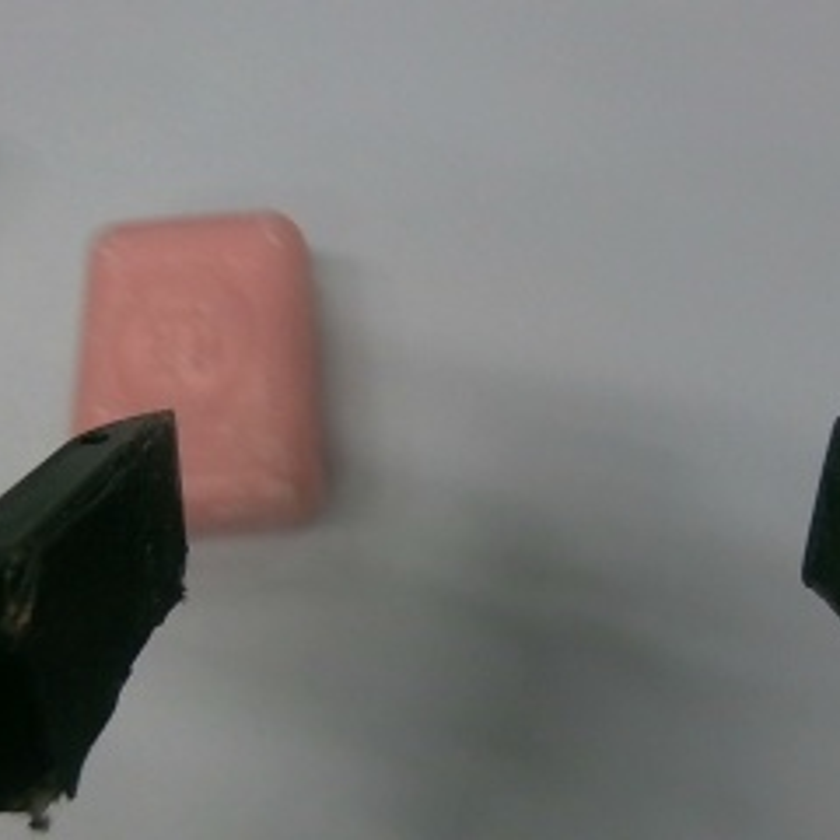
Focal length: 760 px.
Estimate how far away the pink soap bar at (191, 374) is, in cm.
16.8
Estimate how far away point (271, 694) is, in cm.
16.7
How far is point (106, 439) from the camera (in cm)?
8.5
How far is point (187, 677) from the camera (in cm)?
16.8
